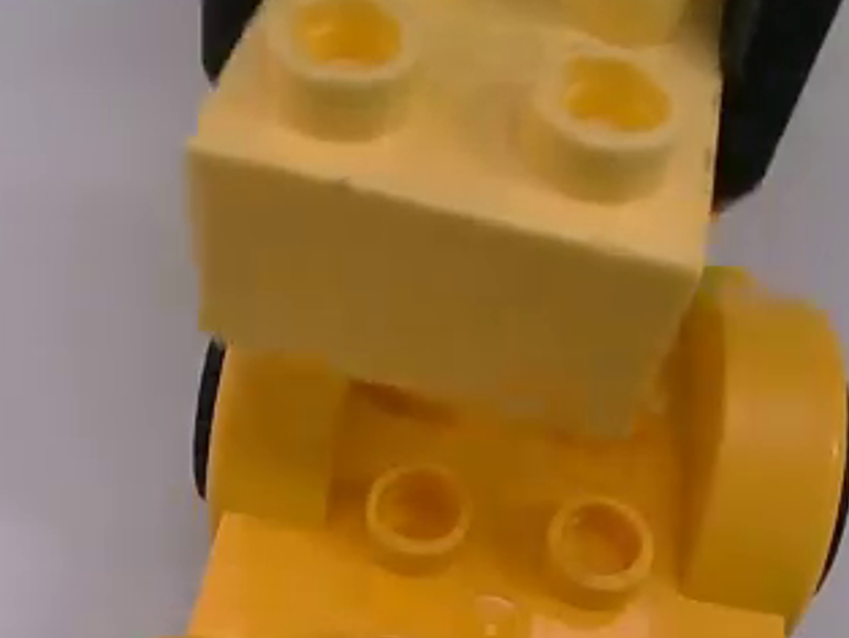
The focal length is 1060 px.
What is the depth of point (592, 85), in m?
0.070
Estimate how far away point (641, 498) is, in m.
0.096
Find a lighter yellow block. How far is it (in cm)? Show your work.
Position in the image: (454, 150)
Opposite edges: (219, 83), (708, 198)
Apparent size = sqrt((708 - 219)**2 + (198 - 83)**2) = 502 px
Real size ~ 3.2 cm
Depth = focal length * real size / apparent size = 1060 * 3.2 / 502 = 6.8 cm
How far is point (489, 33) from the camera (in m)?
0.074
